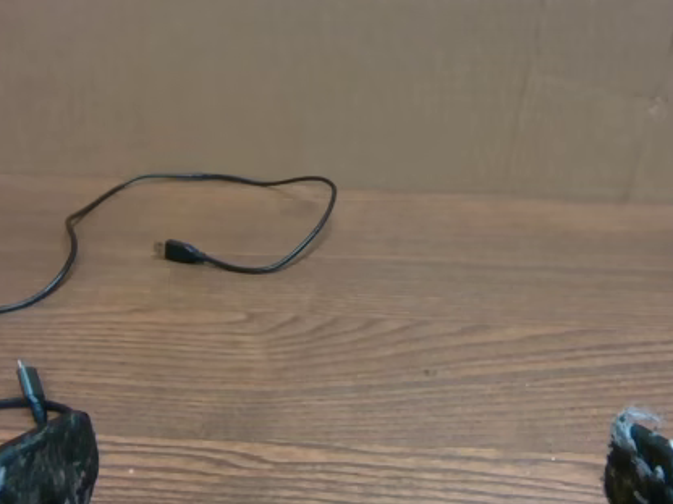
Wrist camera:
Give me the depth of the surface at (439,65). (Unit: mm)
553 mm
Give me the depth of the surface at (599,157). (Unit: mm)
589 mm
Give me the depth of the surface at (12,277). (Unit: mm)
445 mm
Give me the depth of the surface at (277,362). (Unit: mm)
358 mm
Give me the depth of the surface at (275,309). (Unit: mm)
410 mm
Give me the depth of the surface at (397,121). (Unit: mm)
585 mm
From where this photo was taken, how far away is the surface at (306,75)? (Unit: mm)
568 mm
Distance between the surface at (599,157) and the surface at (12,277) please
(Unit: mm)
602 mm
